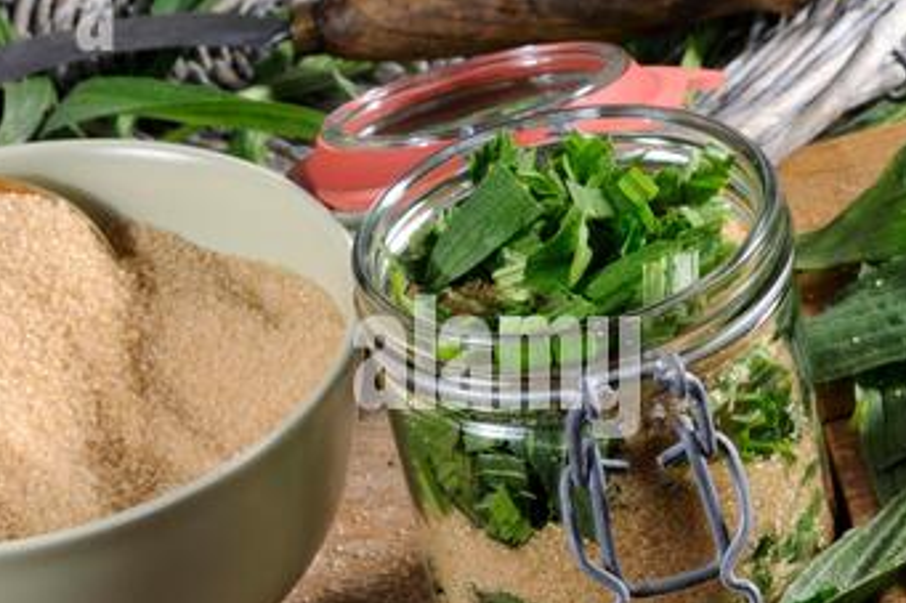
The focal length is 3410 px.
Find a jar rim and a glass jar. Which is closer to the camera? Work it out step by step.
Jar rim: pixel (575, 123), depth ~ 79.3 cm
Glass jar: pixel (609, 452), depth ~ 71.6 cm
Comparison: 71.6 < 79.3
Answer: glass jar
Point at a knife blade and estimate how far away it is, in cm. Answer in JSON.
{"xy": [73, 51], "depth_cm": 98.6}
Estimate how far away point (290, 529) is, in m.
0.769
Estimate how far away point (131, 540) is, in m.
0.734
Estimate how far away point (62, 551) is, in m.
0.729
